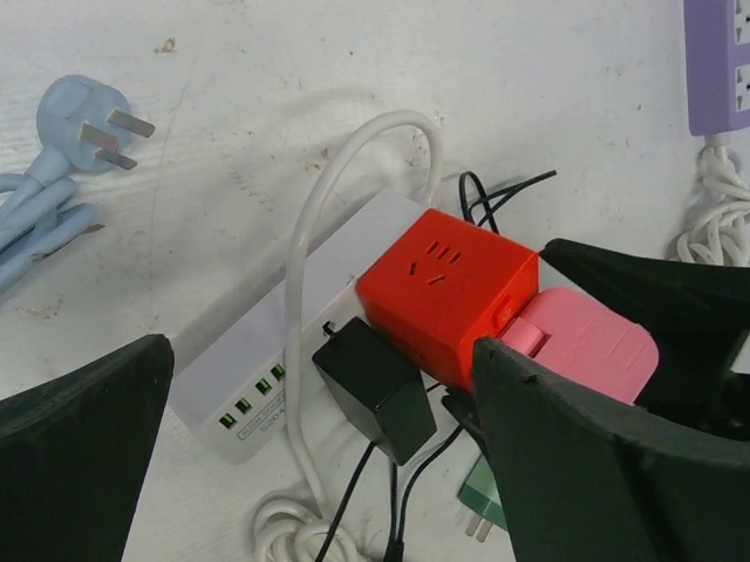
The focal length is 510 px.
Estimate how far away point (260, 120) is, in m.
0.260
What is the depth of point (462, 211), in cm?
32.4
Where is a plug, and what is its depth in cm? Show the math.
Position in the image: (86, 123)
Opposite edges: (37, 125), (130, 141)
Span in the image = √((130 − 37)² + (141 − 125)²) = 94 px
Actual span ≈ 4.0 cm
Depth = focal length × actual span / span in the image = 510 × 4.0 / 94 = 21.7 cm
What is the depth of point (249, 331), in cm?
24.4
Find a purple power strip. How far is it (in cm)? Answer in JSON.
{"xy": [724, 22], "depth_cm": 37.8}
